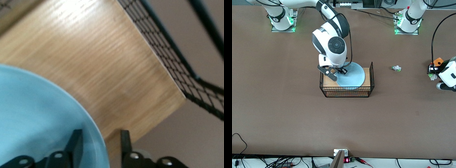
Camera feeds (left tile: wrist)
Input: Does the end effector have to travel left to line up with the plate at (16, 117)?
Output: Yes.
